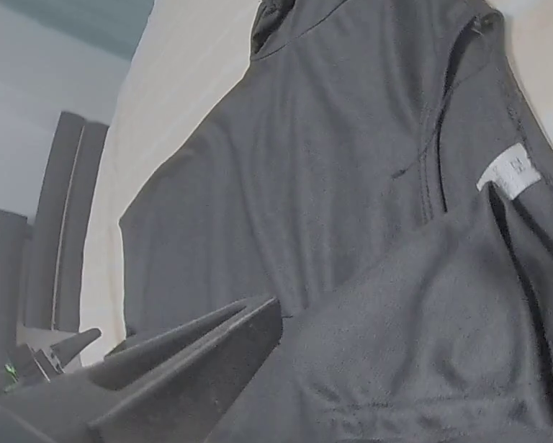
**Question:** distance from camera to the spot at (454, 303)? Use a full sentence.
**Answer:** The spot at (454, 303) appears at a camera distance of 154mm.

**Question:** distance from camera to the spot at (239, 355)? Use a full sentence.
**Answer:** The spot at (239, 355) appears at a camera distance of 93mm.

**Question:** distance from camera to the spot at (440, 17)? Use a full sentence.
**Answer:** The spot at (440, 17) appears at a camera distance of 174mm.

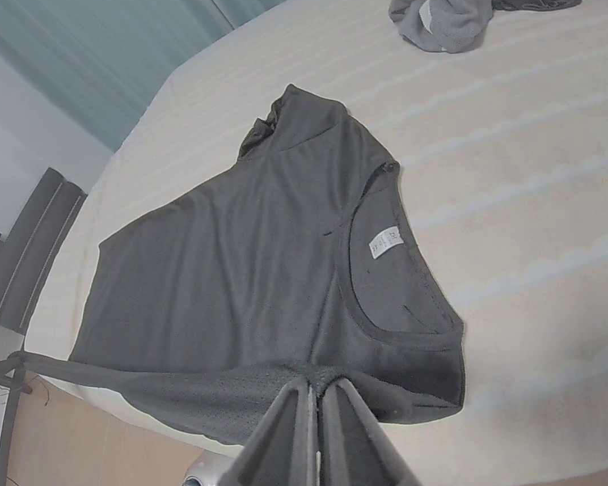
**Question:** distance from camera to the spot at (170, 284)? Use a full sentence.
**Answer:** The spot at (170, 284) appears at a camera distance of 387mm.

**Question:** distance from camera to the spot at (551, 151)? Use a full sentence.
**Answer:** The spot at (551, 151) appears at a camera distance of 213mm.

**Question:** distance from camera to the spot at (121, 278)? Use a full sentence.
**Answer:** The spot at (121, 278) appears at a camera distance of 470mm.

